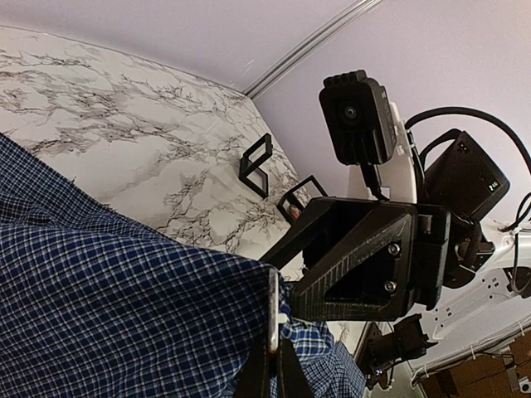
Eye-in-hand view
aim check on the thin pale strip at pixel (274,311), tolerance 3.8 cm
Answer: Yes
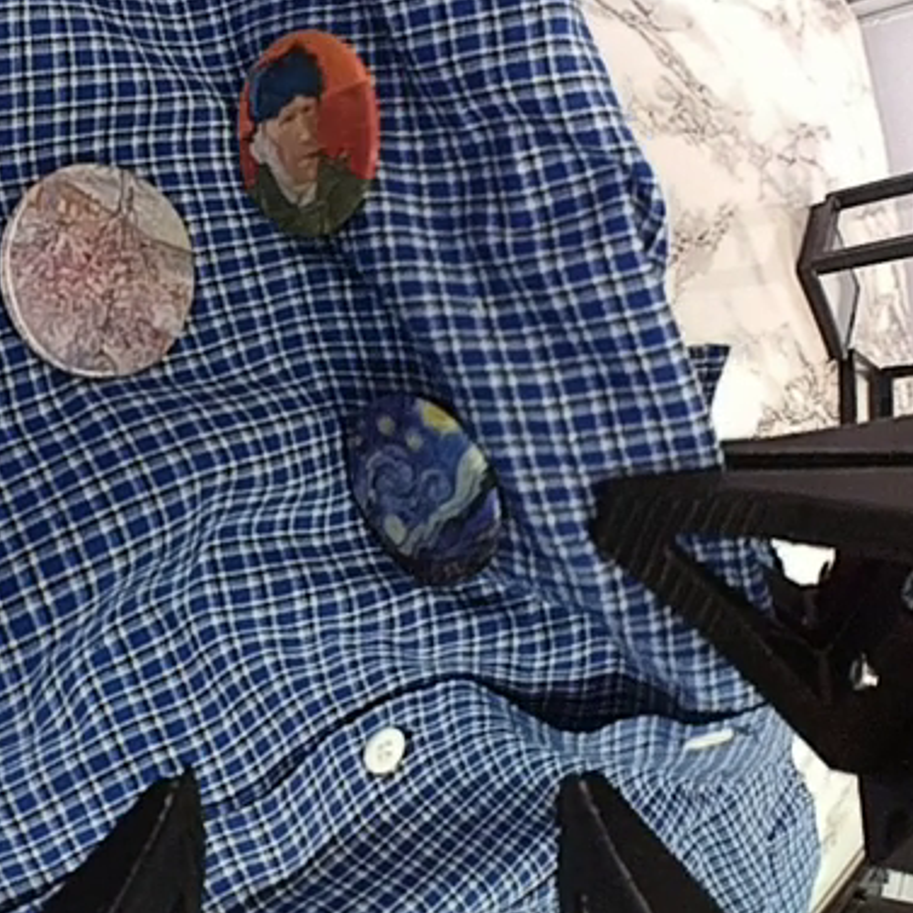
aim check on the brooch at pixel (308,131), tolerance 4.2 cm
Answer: No
